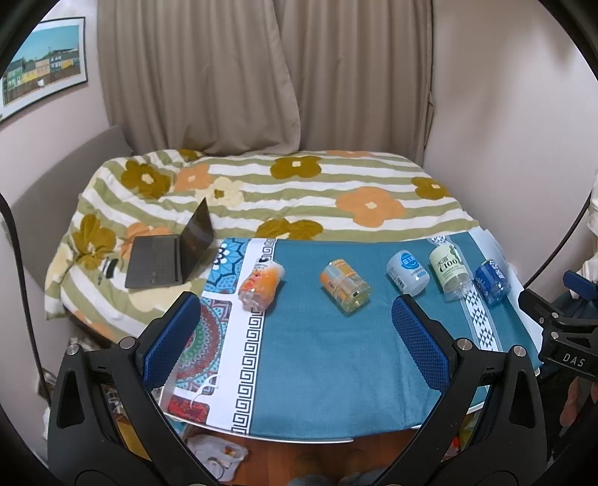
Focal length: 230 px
**Question:** the depth at the flowered bedspread at [299, 194]? Round it.
**Answer:** 39 inches

**Question:** Is the open laptop at [172, 254] nearer the camera than the blue tablecloth at [318, 355] is? Answer yes or no.
**Answer:** no

**Question:** depth from camera for the point at [234, 257]
Round it.
**Answer:** 19 inches

**Question:** Out of the point at [248, 418] and the point at [244, 69], which is closer in?
**Answer:** the point at [248, 418]

**Question:** How far from the camera would you say the point at [263, 380] is? Round it.
**Answer:** 11 inches

**Question:** is the point at [331, 47] closer than 61 inches to the camera
Answer yes or no.
**Answer:** yes

**Question:** What's the range from the camera to the point at [429, 125]? Round it.
**Answer:** 48 inches

